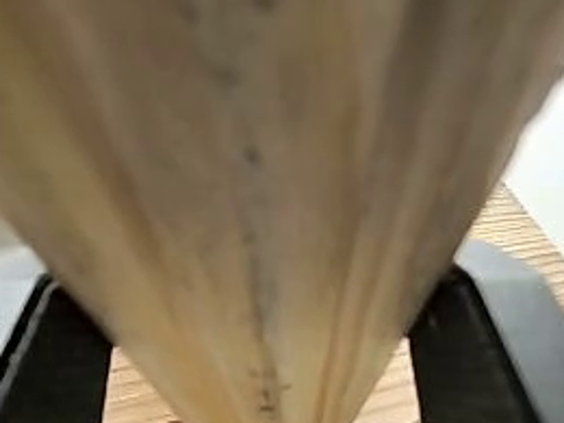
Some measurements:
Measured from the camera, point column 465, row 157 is 2.2 in away.
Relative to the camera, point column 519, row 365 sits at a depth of 2.5 in.
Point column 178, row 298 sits 2.7 in from the camera.
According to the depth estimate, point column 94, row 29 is 1.7 in from the camera.
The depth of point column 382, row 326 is 3.2 in.
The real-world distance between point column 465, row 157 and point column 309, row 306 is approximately 1.0 in.
